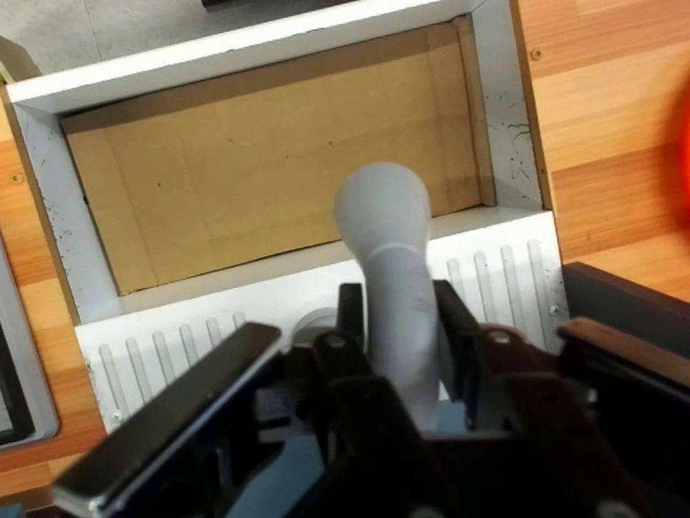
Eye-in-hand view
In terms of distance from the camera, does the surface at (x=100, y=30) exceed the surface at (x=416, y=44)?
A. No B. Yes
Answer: B. Yes
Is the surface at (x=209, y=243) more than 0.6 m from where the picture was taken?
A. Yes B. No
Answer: B. No
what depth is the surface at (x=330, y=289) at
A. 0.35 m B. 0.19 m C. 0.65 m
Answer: A. 0.35 m
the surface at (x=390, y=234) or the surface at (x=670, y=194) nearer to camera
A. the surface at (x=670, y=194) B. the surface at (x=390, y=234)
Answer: B. the surface at (x=390, y=234)
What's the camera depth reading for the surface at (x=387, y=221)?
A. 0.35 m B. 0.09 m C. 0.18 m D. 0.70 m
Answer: C. 0.18 m
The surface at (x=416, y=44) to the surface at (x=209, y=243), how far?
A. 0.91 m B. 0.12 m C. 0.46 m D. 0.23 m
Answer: D. 0.23 m
